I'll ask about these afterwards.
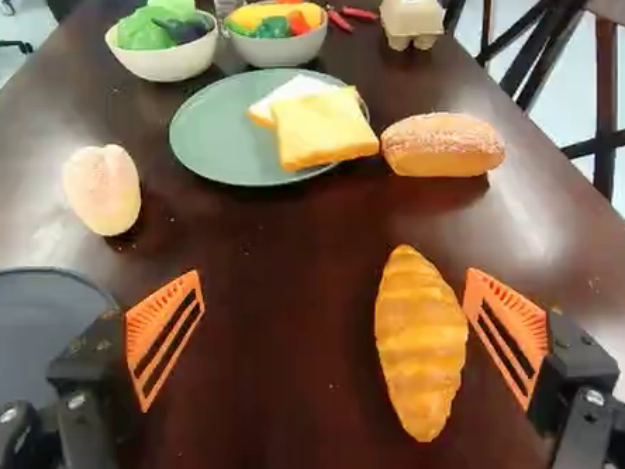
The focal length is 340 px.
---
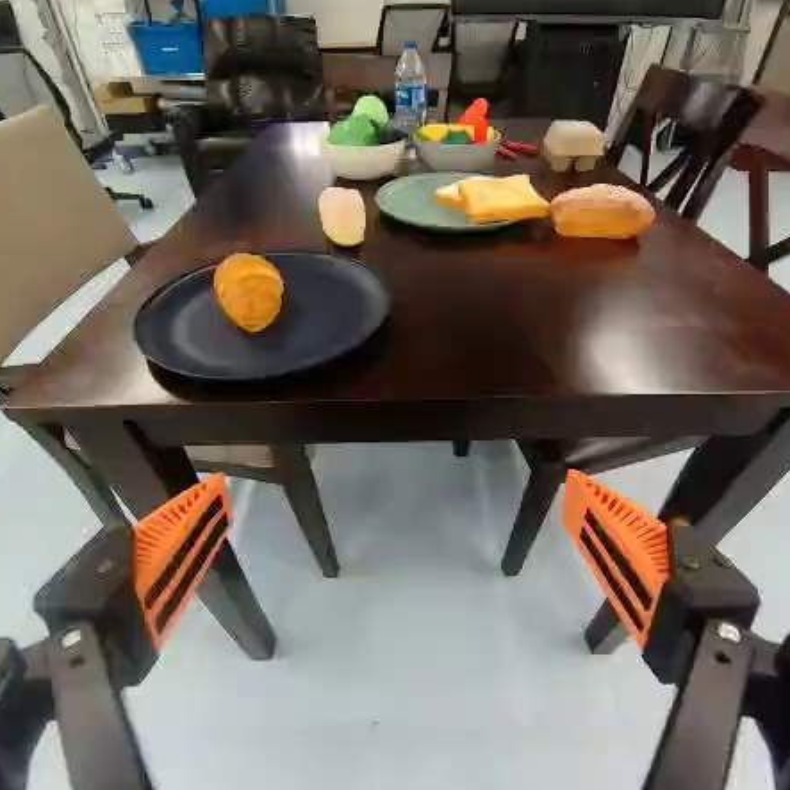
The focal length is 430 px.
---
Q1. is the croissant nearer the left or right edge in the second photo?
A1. Left

